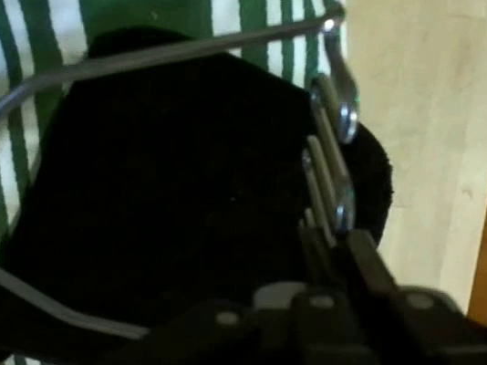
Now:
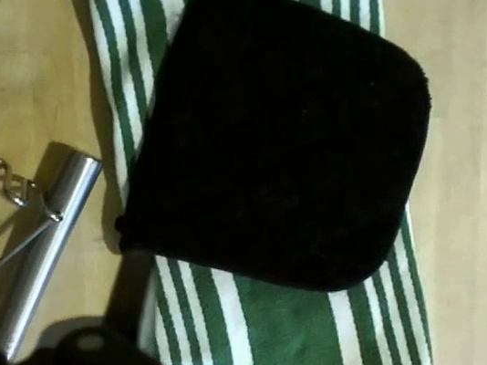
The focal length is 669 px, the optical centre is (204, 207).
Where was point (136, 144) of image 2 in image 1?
[10, 218]
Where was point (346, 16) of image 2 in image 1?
[299, 81]
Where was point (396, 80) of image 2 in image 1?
[355, 171]
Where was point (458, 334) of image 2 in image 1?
out of view
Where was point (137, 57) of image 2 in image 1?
[19, 108]
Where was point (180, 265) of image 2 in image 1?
out of view
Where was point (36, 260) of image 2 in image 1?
out of view
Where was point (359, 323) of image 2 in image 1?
out of view
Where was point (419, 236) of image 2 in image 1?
hidden
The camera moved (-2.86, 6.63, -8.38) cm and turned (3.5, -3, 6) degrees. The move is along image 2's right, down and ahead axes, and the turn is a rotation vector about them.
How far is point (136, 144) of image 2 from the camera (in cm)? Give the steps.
In image 1: (10, 218)
Lens distortion: small
Corrected for the turn = (10, 218) rotated by (-3.5, 3, -6) degrees = (51, 277)
Disparity in y = 277 − 144 = 133 px
Pixels from centre = 277 − 207 = 70 px
Depth = (focal length × move down − pixels from centre × move ahead) / disparity = (669 × 6.63 − 70 × (-8.38)) / 133 = (4435.47 − (-586.6)) / 133 = 5022.07 / 133 = 37.8 cm
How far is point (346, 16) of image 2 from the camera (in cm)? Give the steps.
In image 1: (299, 81)
Lens distortion: small
Corrected for the turn = (299, 81) rotated by (-3.5, 3, -6) degrees = (322, 111)
Disparity in y = 111 − 16 = 95 px
Pixels from centre = 111 − 207 = -96 px
Depth = (focal length × move down − pixels from centre × move ahead) / disparity = (669 × 6.63 − (-96) × (-8.38)) / 95 = (4435.47 − 804.48) / 95 = 3630.99 / 95 = 38.2 cm
